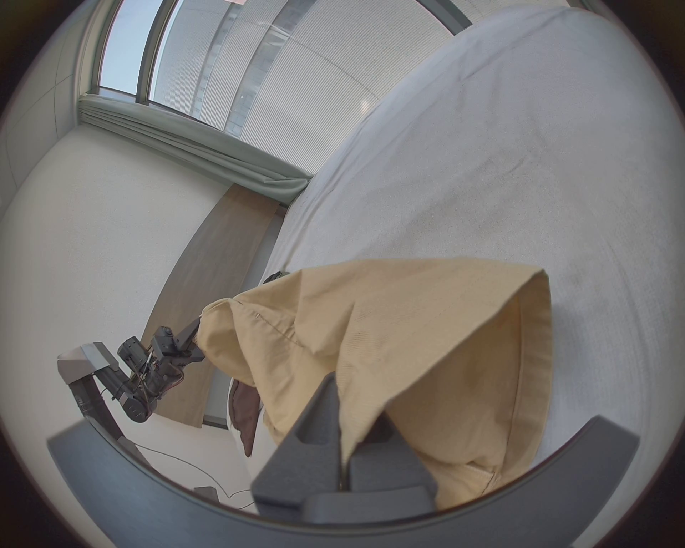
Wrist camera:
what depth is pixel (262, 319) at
19.8 cm

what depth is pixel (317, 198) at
67.8 cm

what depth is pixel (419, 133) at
27.1 cm

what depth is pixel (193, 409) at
56.8 cm

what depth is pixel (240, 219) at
111.2 cm

